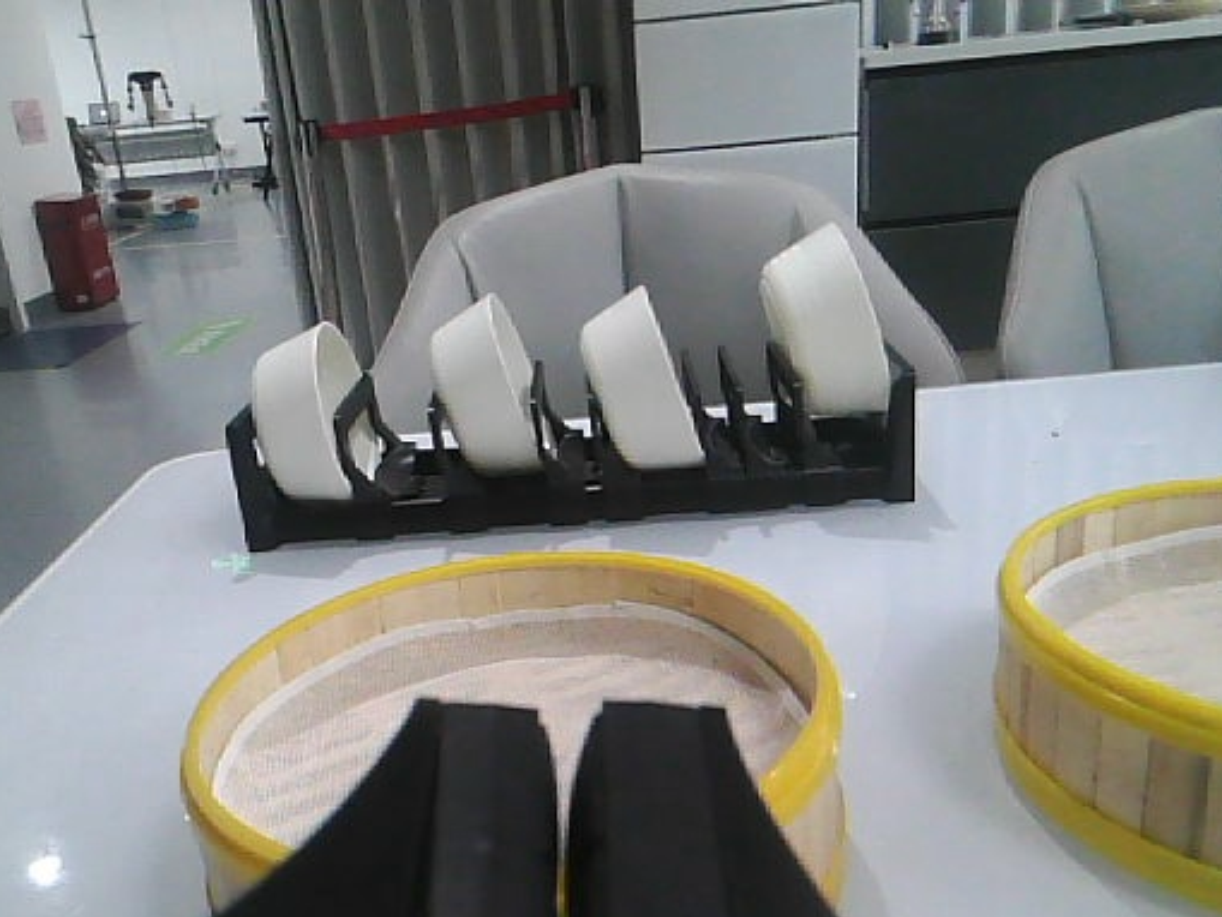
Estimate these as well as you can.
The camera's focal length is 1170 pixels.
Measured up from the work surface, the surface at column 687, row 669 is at 31mm.
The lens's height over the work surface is 266mm.
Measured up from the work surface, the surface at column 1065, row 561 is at 49mm.
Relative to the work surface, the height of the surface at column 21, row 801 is 0mm.
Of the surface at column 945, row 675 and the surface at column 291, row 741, the surface at column 291, row 741 is higher.
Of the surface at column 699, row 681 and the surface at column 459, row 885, the surface at column 459, row 885 is higher.
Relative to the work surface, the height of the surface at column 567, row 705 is 29mm.
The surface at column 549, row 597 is 48mm above the work surface.
